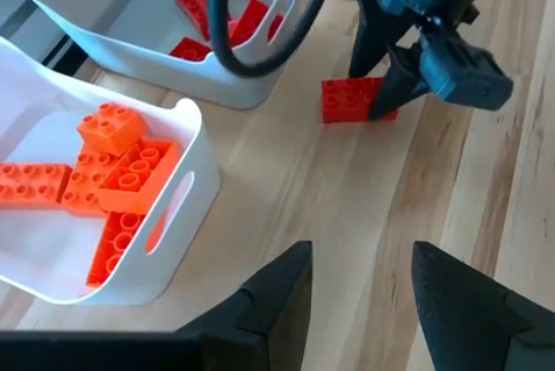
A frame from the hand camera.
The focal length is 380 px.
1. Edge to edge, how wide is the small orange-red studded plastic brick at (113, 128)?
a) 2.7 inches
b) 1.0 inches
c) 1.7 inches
c
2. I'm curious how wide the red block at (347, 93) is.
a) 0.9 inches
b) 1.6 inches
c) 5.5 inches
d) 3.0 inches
b
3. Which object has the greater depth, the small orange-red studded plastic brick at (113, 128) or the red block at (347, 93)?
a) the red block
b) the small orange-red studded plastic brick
a
